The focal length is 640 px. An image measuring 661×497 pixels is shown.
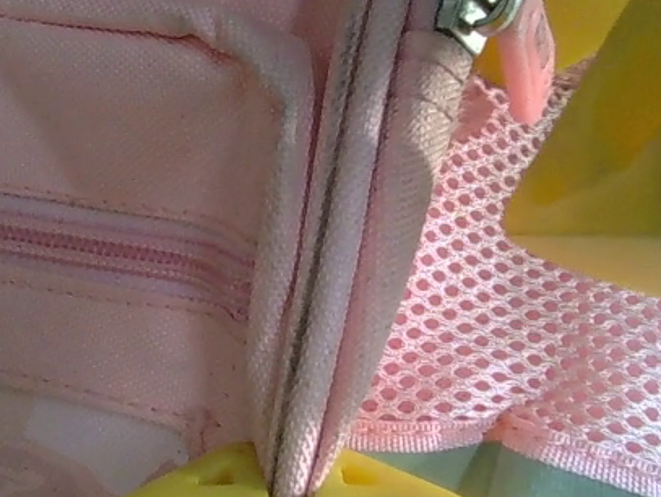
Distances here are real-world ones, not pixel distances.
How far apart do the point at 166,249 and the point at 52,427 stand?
3.8 cm

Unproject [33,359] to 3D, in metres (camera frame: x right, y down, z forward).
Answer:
(-0.052, 0.020, 0.108)

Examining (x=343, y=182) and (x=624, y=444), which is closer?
(x=343, y=182)

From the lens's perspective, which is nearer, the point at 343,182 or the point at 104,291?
the point at 343,182

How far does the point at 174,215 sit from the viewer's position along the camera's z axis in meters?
0.103

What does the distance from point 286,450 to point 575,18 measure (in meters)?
0.083

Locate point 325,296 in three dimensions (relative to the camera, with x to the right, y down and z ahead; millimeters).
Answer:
(-1, 6, 79)

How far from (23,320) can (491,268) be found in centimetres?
9.0

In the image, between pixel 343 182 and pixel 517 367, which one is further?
pixel 517 367

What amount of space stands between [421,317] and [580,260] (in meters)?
0.050

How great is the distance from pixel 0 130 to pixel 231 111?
4.5 cm

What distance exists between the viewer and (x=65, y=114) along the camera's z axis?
0.350ft

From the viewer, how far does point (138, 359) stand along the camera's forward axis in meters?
0.105

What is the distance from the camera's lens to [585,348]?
13.2cm

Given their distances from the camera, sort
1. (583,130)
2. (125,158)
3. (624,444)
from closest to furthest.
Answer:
1. (583,130)
2. (125,158)
3. (624,444)

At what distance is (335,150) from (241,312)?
3.3cm

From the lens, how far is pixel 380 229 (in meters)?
0.080

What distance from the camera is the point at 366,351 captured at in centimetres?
7.9

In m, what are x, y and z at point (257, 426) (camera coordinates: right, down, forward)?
(-0.010, 0.023, 0.083)

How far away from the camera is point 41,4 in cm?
10.4

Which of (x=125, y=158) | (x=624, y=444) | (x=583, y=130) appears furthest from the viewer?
(x=624, y=444)

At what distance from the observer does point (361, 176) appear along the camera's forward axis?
80mm

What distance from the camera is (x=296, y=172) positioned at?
0.084m
